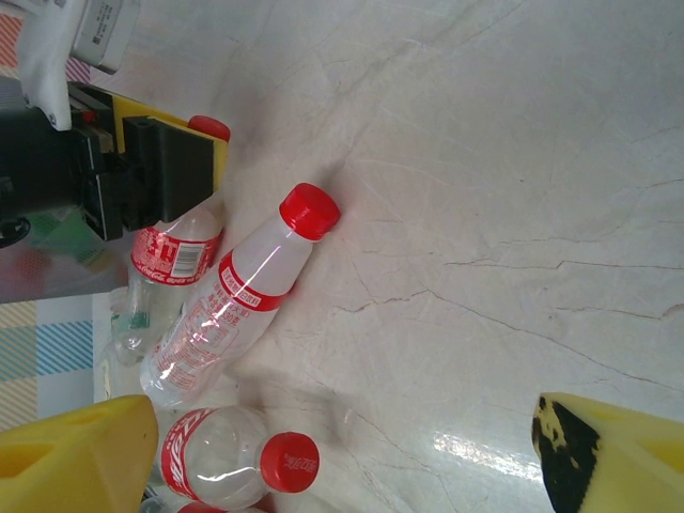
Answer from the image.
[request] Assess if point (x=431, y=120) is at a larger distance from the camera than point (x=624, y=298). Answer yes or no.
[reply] yes
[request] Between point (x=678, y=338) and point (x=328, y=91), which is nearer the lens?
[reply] point (x=678, y=338)
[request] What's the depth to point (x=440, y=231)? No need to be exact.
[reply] 19 cm
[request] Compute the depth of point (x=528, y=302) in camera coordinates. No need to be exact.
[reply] 16 cm
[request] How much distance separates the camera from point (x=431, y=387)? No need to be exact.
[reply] 20 cm
